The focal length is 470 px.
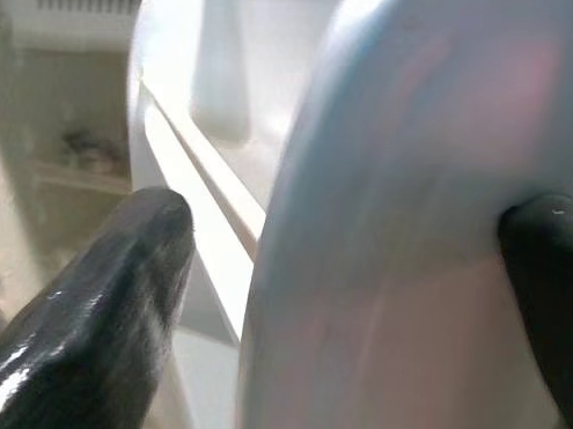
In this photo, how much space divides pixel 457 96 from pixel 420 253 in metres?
0.031

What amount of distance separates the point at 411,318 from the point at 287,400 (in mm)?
30

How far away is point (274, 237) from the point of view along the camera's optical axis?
0.272 ft

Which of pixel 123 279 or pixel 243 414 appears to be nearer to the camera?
pixel 123 279

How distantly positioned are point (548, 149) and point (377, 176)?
38 mm

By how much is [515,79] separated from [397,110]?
2.5 centimetres

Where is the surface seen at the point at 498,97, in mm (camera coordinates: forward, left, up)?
(83, -40, 22)

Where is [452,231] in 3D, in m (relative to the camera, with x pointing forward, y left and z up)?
(0.091, -0.033, -0.003)

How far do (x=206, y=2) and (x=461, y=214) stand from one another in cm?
34.4

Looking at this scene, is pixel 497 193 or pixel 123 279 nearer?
pixel 123 279

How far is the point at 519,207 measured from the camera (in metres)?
0.093

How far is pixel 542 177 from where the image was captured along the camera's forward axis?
0.300 ft

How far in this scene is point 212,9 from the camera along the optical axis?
0.369 meters

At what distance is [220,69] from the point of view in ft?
1.249

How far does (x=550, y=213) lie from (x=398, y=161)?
32 mm

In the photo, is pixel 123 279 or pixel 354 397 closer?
pixel 123 279

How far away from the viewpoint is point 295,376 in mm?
93

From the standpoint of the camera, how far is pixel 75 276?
0.221ft

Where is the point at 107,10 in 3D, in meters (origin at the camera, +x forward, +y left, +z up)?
(0.617, 0.241, 0.274)

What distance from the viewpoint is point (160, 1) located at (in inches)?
14.63

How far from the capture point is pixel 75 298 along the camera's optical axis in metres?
0.064
